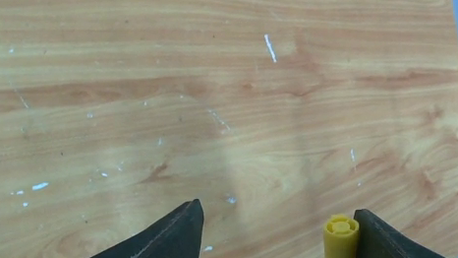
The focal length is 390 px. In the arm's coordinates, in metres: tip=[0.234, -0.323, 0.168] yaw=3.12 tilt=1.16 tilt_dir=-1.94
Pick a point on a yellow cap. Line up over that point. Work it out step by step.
Yellow cap: at (341, 234)
Where the gripper would land: (140, 219)
Error right in the image ≈ 0.007 m
Error up in the image ≈ -0.007 m
Image right, in the arm's axes = (cos(yaw), sin(yaw)) = (cos(3.12), sin(3.12)) = (-1.000, 0.022)
Image up, in the arm's axes = (-sin(yaw), cos(yaw)) = (-0.022, -1.000)
Move = error right × image right + error up × image up = 0.007 × (-1.000, 0.022) + (-0.007) × (-0.022, -1.000) = (-0.007, 0.007) m
Target = tip + move = (0.234, -0.323) + (-0.007, 0.007) = (0.227, -0.316) m
Length of the move = √((-0.007)² + 0.007²) = 0.010 m
Lined up already (within 0.02 m)? 0.010 < 0.02, so yes
